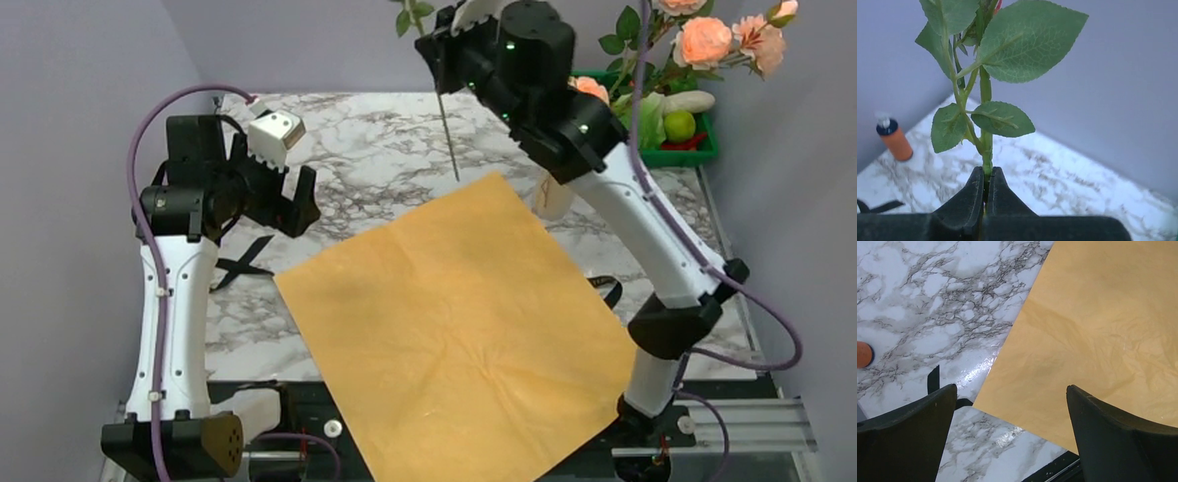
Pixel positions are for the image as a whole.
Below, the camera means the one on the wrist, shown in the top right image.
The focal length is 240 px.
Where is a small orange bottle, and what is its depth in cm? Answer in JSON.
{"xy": [895, 139], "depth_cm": 62.2}
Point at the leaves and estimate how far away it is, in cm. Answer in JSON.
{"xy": [1027, 36], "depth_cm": 9.0}
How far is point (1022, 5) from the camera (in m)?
0.09
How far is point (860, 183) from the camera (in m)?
0.67
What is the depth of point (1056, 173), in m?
0.67
